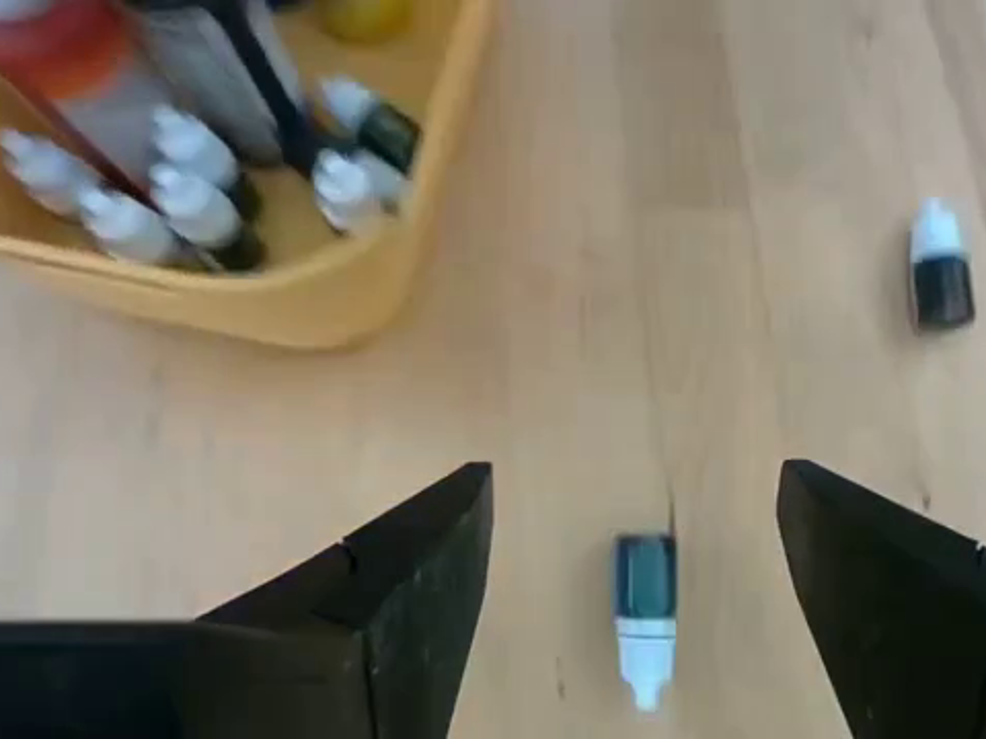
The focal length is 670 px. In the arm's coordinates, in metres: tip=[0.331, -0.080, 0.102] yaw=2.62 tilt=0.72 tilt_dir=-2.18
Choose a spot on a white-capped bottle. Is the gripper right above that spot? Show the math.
White-capped bottle: at (54, 175)
Where the gripper would land: (590, 559)
Gap right in the picture ≈ -0.161 m
Gap up in the picture ≈ 0.104 m
Picture right, in the arm's axes = (cos(yaw), sin(yaw)) = (cos(2.62), sin(2.62)) = (-0.867, 0.498)
Picture up, in the arm's axes = (-sin(yaw), cos(yaw)) = (-0.498, -0.867)
Move = gap right × picture right + gap up × picture up = -0.161 × (-0.867, 0.498) + 0.104 × (-0.498, -0.867) = (0.088, -0.170) m
Target = tip + move = (0.331, -0.080) + (0.088, -0.170) = (0.419, -0.250) m
Length of the move = √(0.088² + (-0.170)²) = 0.191 m
Lined up (within 0.02 m)? 0.191 ≥ 0.02, so no
